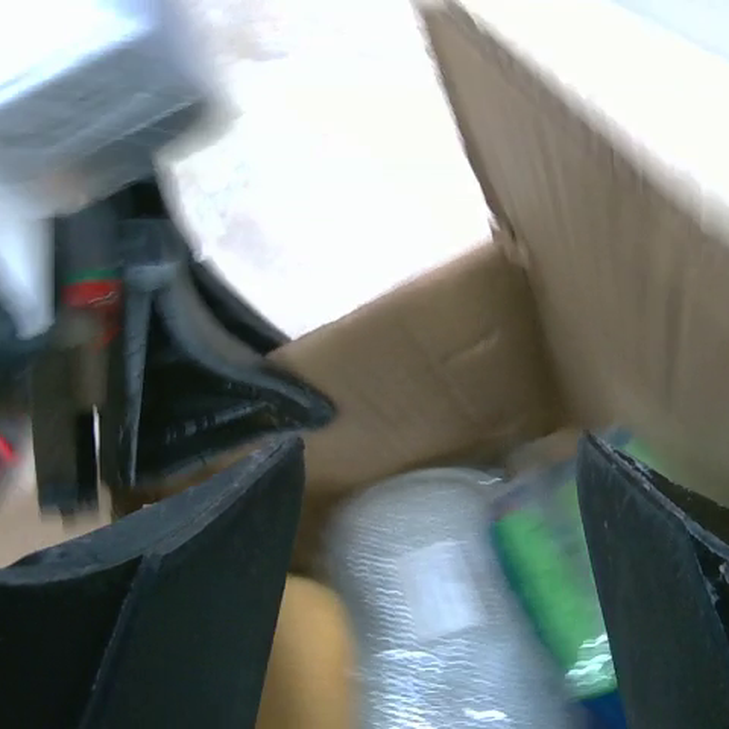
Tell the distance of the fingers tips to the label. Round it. 14 centimeters
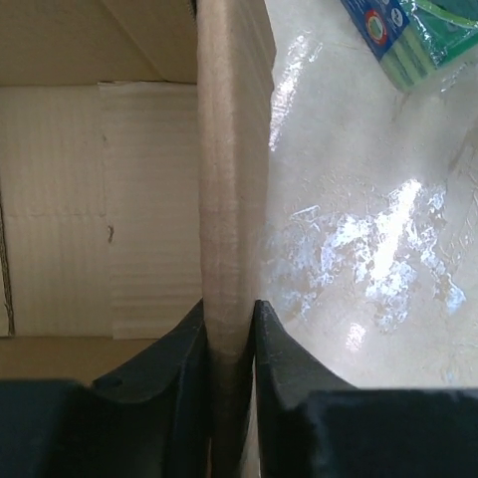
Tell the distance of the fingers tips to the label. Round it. 24 centimeters
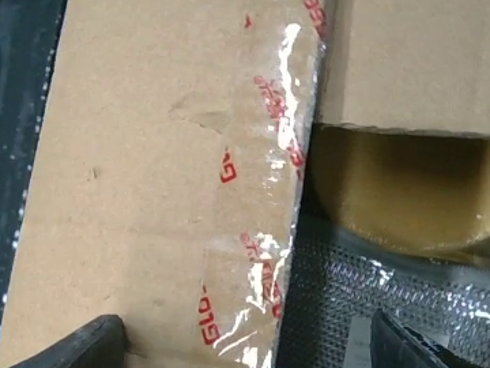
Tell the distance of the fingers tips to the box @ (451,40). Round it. 9 centimeters
